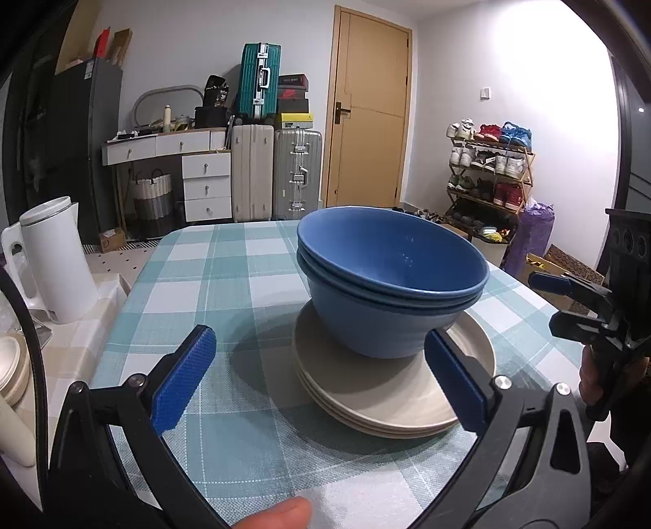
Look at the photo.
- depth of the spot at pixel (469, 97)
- About 6.1 feet
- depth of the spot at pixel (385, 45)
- About 6.9 feet
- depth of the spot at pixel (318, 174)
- About 6.7 feet
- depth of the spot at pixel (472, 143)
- About 5.7 feet
